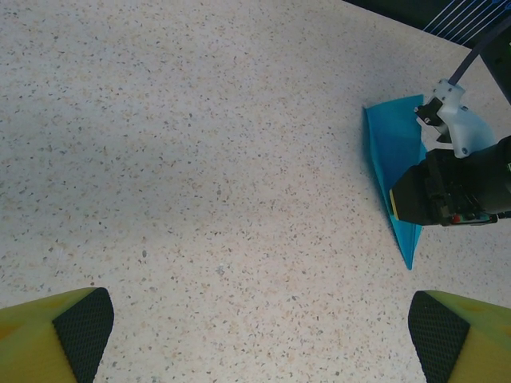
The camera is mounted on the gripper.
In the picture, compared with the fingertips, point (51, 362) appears lower.
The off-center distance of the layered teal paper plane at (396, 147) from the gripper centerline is 168 millimeters to the right.
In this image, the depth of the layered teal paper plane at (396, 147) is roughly 383 millimeters.
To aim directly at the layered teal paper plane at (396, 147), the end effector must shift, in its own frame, down.
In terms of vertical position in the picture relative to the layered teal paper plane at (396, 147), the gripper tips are further down.
